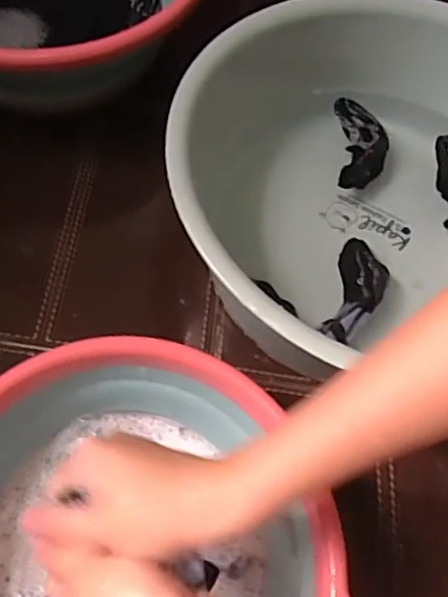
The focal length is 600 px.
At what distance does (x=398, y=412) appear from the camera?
0.300 meters

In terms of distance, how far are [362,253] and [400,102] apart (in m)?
0.194

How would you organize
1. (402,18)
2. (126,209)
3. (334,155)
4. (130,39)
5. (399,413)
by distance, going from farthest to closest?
(126,209)
(334,155)
(402,18)
(130,39)
(399,413)

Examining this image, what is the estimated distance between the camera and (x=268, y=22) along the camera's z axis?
53.6cm

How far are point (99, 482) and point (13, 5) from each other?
0.575 metres

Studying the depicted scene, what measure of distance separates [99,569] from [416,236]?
435mm

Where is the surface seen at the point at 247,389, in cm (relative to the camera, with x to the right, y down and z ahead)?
(1.5, 6.3, 43.2)

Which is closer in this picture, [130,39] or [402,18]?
[130,39]

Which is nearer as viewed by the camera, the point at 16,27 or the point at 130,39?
the point at 130,39

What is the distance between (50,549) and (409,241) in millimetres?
431

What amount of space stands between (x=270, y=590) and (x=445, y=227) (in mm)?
364

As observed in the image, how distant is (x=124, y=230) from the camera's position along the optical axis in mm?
809

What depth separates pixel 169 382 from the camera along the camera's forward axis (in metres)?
0.453

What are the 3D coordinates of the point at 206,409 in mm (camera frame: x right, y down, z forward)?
(-14, 82, 456)

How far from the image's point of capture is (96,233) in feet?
2.619

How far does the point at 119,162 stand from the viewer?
2.450 feet

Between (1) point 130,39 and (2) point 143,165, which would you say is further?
(2) point 143,165

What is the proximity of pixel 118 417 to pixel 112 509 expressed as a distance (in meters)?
0.170

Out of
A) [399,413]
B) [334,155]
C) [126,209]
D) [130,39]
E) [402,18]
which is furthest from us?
[126,209]

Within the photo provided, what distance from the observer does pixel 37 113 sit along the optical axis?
642mm

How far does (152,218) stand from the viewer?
0.809 meters

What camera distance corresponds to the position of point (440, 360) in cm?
29.9

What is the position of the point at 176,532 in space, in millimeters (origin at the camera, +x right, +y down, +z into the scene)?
(-24, 112, 295)
